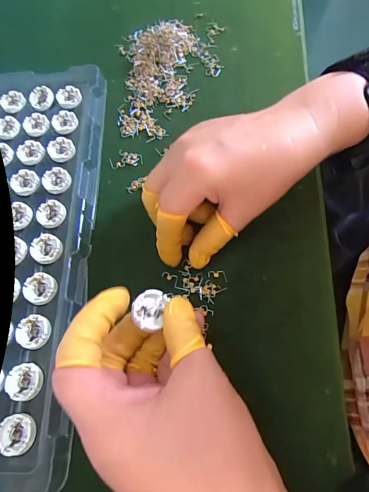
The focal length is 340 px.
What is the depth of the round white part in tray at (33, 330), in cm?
23.6
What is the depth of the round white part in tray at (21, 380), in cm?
22.3
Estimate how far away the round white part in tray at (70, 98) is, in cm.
32.2
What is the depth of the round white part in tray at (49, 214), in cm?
27.2
